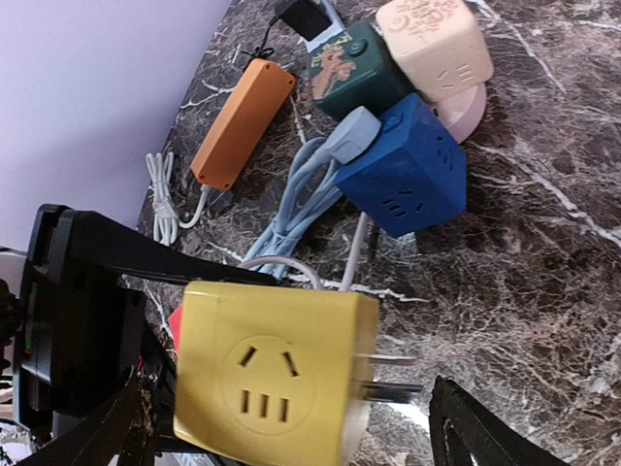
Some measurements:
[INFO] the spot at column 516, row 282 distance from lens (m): 0.183
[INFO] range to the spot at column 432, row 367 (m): 0.208
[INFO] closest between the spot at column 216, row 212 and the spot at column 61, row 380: spot at column 61, row 380
